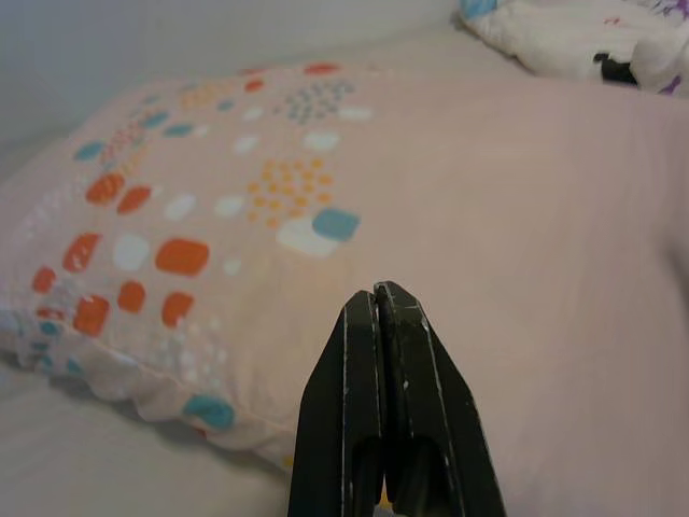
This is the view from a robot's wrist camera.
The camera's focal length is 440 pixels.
The spot at x=327, y=170 is at a depth of 275 millimeters.
The spot at x=552, y=296 is at a depth of 228 millimeters.
The spot at x=440, y=361 is at a depth of 74 millimeters.
The spot at x=194, y=93 is at a depth of 395 millimeters.
The spot at x=371, y=446 is at a depth of 66 millimeters.
The spot at x=621, y=430 is at a depth of 207 millimeters.
A straight line from the spot at x=621, y=430 to the spot at x=249, y=241 would be 212 millimeters long.
The spot at x=249, y=241 lies at roughly 255 millimeters from the camera.
